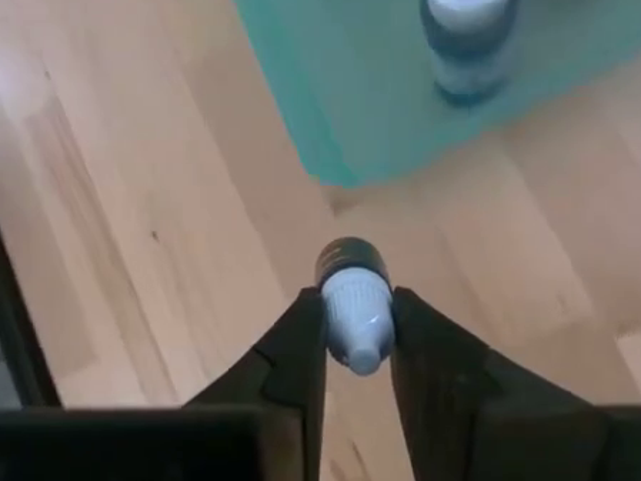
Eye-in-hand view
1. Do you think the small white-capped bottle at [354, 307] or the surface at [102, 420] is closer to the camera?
The closer one is the surface at [102, 420].
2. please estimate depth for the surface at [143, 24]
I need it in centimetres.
Approximately 30.0 centimetres.
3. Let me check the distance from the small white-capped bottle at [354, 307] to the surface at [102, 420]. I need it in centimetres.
Somewhere around 6.4 centimetres.
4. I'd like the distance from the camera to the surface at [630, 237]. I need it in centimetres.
It's roughly 21.4 centimetres from the lens.
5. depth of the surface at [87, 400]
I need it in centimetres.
About 31.4 centimetres.
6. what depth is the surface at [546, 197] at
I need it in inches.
Estimated at 8.9 inches.
